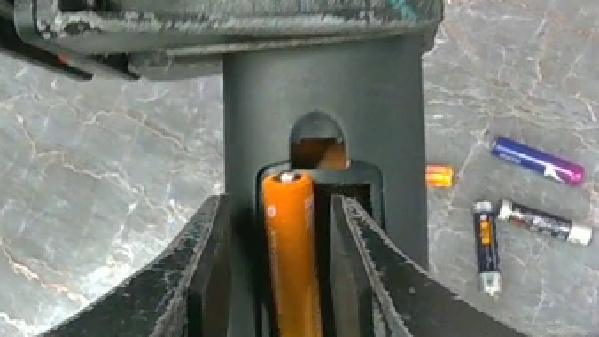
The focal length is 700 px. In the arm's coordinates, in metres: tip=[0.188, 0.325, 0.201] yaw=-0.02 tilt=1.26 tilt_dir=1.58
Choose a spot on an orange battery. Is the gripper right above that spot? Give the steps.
Orange battery: at (286, 192)
Spot straight below the gripper: (278, 215)
Gap right in the picture: about 0.003 m
Gap up in the picture: about 0.002 m
Picture right, in the arm's axes = (cos(yaw), sin(yaw)) = (cos(-0.02), sin(-0.02)) = (1.000, -0.020)
Picture up, in the arm's axes = (-sin(yaw), cos(yaw)) = (0.020, 1.000)
Move = gap right * picture right + gap up * picture up = 0.003 * (1.000, -0.020) + 0.002 * (0.020, 1.000) = (0.003, 0.002) m
New position = tip + move = (0.188, 0.325) + (0.003, 0.002) = (0.191, 0.327) m
Distance to move = sqrt(0.003^2 + 0.002^2) = 0.004 m
Lined up (within 0.02 m)? 0.004 < 0.02, so yes
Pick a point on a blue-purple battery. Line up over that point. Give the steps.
Blue-purple battery: at (550, 165)
Spot straight below the gripper: (278, 215)
Gap right in the picture: about 0.110 m
Gap up in the picture: about 0.065 m
Picture right, in the arm's axes = (cos(yaw), sin(yaw)) = (cos(-0.02), sin(-0.02)) = (1.000, -0.020)
Picture up, in the arm's axes = (-sin(yaw), cos(yaw)) = (0.020, 1.000)
Move = gap right * picture right + gap up * picture up = 0.110 * (1.000, -0.020) + 0.065 * (0.020, 1.000) = (0.111, 0.063) m
New position = tip + move = (0.188, 0.325) + (0.111, 0.063) = (0.299, 0.388) m
Distance to move = sqrt(0.111^2 + 0.063^2) = 0.128 m
Already lined up (within 0.02 m)? 0.128 >= 0.02, so no
